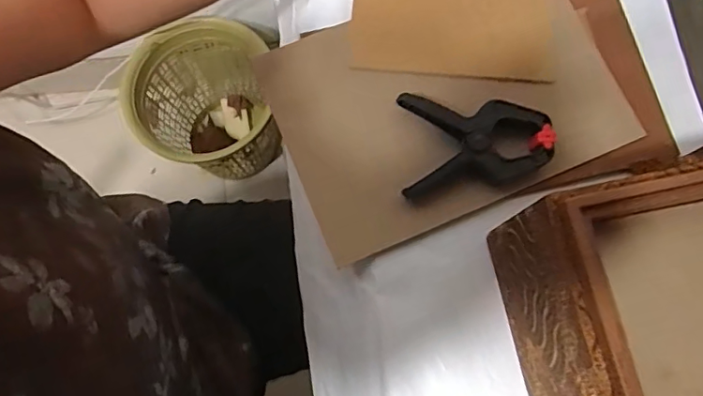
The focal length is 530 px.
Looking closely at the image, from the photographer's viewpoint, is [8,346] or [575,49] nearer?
[8,346]

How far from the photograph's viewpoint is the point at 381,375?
1.237ft

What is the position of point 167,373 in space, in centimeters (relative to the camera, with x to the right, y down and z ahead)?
(-10.0, 9.6, 28.9)

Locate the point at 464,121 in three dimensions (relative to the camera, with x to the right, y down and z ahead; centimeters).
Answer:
(7.9, -5.3, 36.9)

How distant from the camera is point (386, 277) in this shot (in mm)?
373

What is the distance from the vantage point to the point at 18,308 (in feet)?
0.67

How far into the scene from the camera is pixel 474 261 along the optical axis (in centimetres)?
38.0

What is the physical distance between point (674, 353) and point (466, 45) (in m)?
0.24

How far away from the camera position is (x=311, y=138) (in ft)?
1.28

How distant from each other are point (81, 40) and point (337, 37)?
177 mm

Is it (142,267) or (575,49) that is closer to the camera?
(142,267)

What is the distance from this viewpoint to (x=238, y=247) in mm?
545

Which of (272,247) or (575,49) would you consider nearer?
(575,49)

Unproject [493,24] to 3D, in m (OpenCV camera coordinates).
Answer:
(0.107, -0.130, 0.400)

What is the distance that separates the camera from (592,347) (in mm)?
249

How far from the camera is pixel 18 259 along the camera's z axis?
21.8 centimetres

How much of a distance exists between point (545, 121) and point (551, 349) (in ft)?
0.52

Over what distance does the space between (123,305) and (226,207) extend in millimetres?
290

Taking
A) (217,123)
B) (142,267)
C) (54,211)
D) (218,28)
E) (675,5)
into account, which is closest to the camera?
(54,211)

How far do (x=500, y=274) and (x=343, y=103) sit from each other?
16.5 cm

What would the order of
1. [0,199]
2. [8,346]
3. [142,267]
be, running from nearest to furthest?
[8,346] < [0,199] < [142,267]

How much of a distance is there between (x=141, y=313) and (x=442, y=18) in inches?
11.50

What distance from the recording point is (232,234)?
21.42 inches
